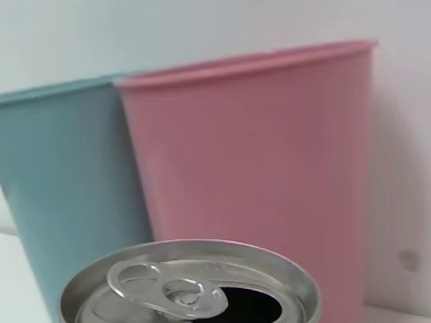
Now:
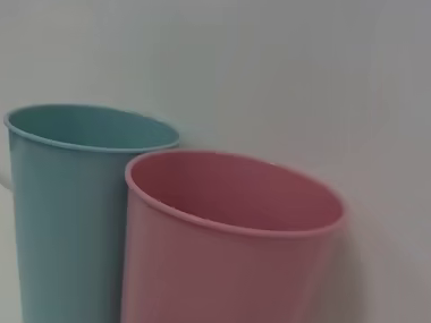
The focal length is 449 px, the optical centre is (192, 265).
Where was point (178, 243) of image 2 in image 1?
[201, 117]
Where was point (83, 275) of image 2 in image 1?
[104, 244]
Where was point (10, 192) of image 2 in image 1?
[3, 234]
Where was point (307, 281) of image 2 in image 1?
[359, 121]
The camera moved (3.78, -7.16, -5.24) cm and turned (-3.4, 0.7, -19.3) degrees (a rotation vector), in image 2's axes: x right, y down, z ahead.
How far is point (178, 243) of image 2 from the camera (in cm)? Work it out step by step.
In image 1: (201, 117)
Lens distortion: small
Corrected for the turn = (201, 117) rotated by (3.4, -0.7, 19.3) degrees = (250, 98)
Shift in y = 98 - 243 = -145 px
Pixels from centre = 98 - 265 = -167 px
Depth = (focal length · move down - pixels from centre · move ahead) / shift = (449 · (-7.16) - (-167) · (-5.24)) / (-145) = (-3214.84 - 875.08) / (-145) = -4089.92 / (-145) = 28.2 cm
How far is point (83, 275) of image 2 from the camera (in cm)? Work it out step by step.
In image 1: (104, 244)
Lens distortion: small
Corrected for the turn = (104, 244) rotated by (3.4, -0.7, 19.3) degrees = (114, 188)
Shift in y = 188 - 275 = -87 px
Pixels from centre = 188 - 265 = -77 px
Depth = (focal length · move down - pixels from centre · move ahead) / shift = (449 · (-7.16) - (-77) · (-5.24)) / (-87) = (-3214.84 - 403.48) / (-87) = -3618.32 / (-87) = 41.6 cm
